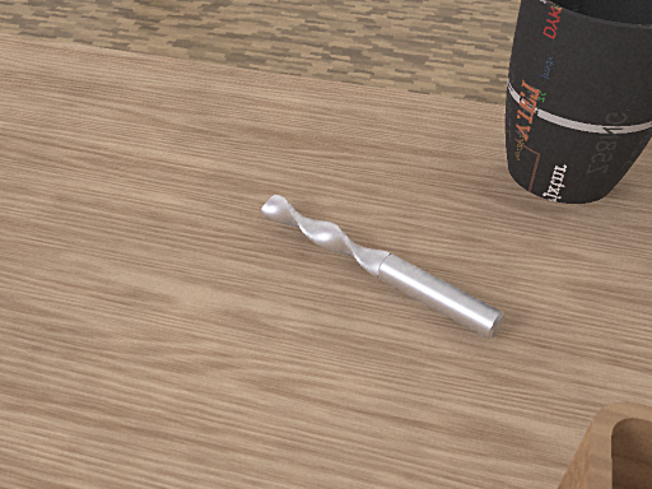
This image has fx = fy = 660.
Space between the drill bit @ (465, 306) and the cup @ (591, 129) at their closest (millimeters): 81
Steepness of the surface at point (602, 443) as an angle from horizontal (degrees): 0
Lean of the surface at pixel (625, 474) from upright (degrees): 0
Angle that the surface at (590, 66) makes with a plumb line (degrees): 2
